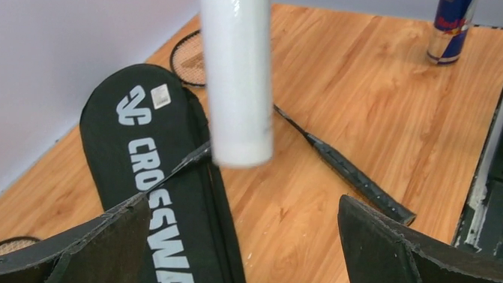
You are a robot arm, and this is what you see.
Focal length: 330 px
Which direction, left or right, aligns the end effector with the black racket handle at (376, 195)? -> The answer is right.
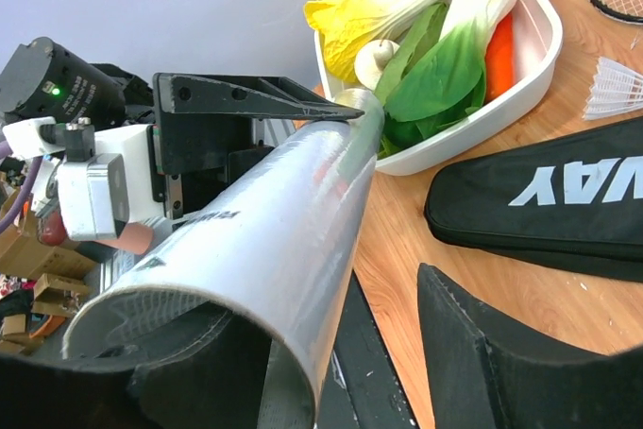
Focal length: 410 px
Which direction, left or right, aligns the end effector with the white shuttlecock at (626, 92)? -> The answer is right.
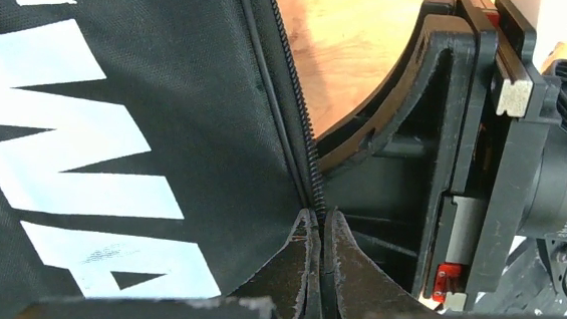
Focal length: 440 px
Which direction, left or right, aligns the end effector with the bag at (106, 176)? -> The answer is left.
